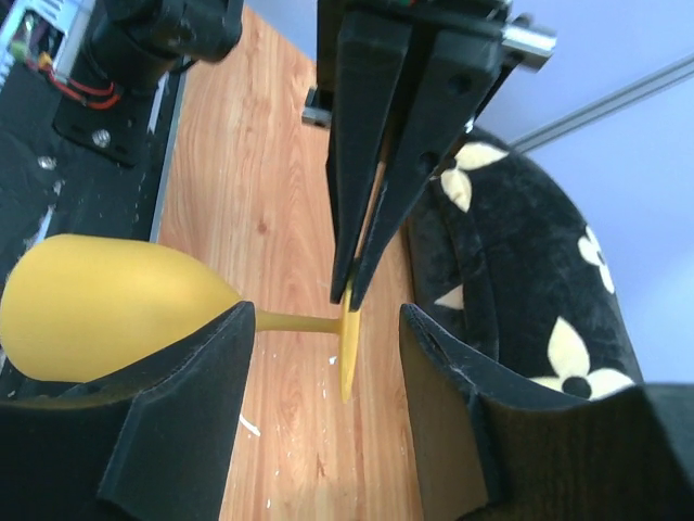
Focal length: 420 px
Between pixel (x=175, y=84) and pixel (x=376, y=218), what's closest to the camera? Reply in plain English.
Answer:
I'd say pixel (x=376, y=218).
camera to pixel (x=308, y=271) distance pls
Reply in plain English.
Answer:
Around 0.516 m.
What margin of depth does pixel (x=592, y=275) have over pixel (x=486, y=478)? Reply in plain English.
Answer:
Around 0.508 m deeper.
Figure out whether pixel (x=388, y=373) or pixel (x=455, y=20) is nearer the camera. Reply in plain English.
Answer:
Pixel (x=455, y=20) is closer to the camera.
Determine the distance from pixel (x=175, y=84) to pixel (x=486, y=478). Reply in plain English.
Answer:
0.495 m
